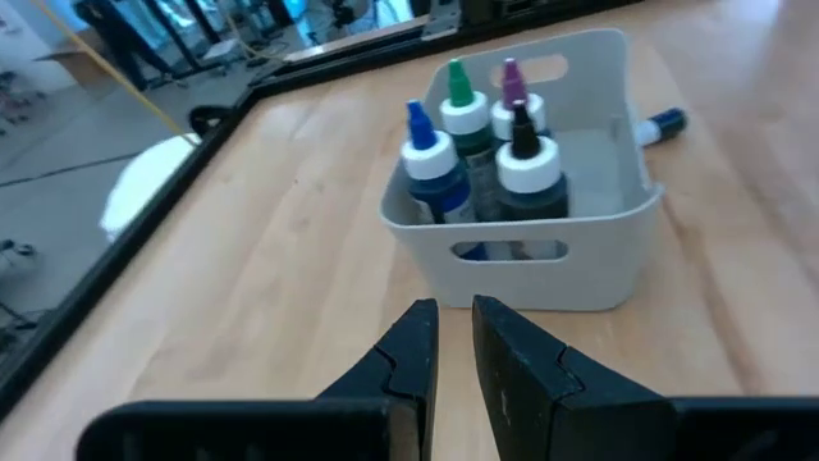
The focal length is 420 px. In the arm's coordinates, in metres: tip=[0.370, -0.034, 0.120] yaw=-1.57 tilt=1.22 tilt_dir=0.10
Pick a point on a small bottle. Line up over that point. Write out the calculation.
Small bottle: at (437, 172)
Where the gripper would land: below the picture
Gap right in the picture ≈ -0.006 m
Gap up in the picture ≈ 0.113 m
Picture right, in the arm's axes = (cos(yaw), sin(yaw)) = (cos(-1.57), sin(-1.57)) = (0.001, -1.000)
Picture up, in the arm's axes = (-sin(yaw), cos(yaw)) = (1.000, 0.001)
Move = gap right × picture right + gap up × picture up = -0.006 × (0.001, -1.000) + 0.113 × (1.000, 0.001) = (0.113, 0.006) m
Goal = tip + move = (0.370, -0.034) + (0.113, 0.006) = (0.483, -0.028) m
Length of the move = √(0.113² + 0.006²) = 0.113 m
Lined up before the move (within 0.02 m)? 0.113 ≥ 0.02, so no
